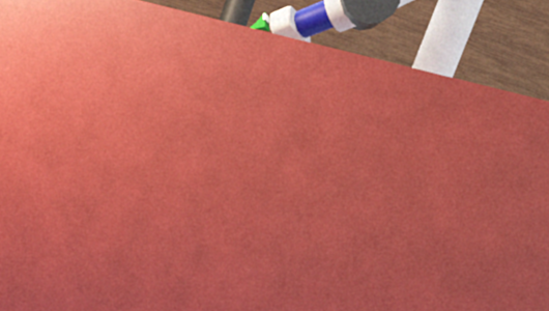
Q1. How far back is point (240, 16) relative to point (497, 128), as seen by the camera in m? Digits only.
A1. 0.94

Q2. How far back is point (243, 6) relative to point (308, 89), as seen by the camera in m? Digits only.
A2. 0.83

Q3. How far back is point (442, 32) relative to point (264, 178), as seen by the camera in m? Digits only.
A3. 0.36

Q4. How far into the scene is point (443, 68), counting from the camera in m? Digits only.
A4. 1.36

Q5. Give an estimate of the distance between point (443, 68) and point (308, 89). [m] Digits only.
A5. 0.49

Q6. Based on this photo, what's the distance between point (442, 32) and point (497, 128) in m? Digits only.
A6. 0.54

